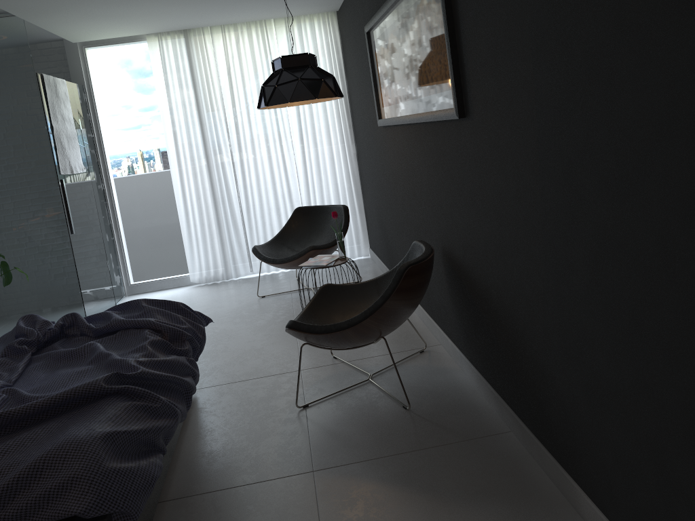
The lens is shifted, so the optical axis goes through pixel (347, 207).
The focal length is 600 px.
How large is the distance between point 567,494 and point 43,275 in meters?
4.18

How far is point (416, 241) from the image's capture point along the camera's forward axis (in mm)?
3330

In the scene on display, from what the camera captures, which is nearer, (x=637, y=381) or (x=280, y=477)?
(x=637, y=381)

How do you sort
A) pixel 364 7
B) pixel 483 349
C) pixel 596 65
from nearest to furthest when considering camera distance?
pixel 596 65 → pixel 483 349 → pixel 364 7

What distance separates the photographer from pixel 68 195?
191 inches

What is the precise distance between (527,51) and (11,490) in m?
2.05

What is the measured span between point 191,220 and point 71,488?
4.32m

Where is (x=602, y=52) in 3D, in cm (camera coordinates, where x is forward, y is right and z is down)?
(145, 62, -37)

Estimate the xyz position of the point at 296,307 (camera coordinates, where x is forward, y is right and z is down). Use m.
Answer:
(4.80, -0.40, 0.81)

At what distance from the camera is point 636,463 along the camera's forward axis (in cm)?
159

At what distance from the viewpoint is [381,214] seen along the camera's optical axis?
511 centimetres

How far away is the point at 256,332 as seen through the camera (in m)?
4.31

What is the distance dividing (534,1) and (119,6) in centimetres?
362

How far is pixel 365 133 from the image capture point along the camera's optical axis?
17.4 ft

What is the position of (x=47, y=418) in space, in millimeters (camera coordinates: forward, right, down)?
(2107, -1055, 745)

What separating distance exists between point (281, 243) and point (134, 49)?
240 cm

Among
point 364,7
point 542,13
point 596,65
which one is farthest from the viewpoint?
point 364,7

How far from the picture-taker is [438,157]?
306 cm

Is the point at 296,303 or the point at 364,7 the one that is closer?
the point at 364,7

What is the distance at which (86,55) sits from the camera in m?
5.73

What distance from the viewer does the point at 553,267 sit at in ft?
6.26

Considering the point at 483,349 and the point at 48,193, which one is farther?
the point at 48,193

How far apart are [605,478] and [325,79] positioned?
114 inches
